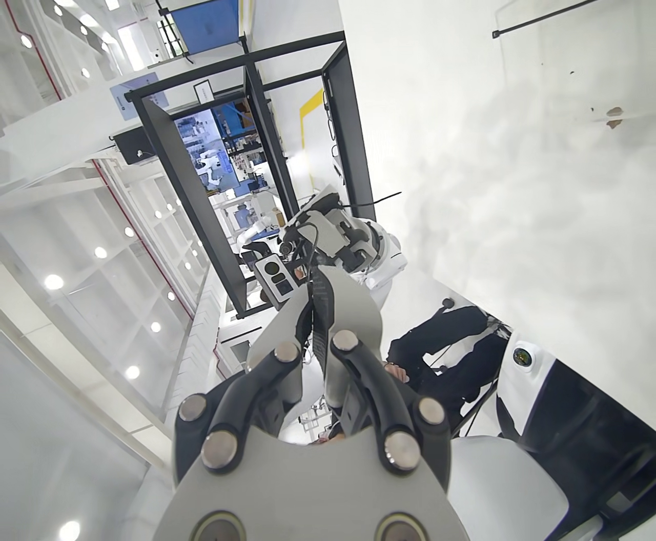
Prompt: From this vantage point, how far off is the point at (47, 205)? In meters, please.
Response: 2.79 m

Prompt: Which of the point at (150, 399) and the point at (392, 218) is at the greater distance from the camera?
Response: the point at (150, 399)

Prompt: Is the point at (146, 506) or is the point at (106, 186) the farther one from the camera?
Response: the point at (106, 186)

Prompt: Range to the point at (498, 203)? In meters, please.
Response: 0.27 m

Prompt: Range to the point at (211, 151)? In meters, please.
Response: 3.29 m

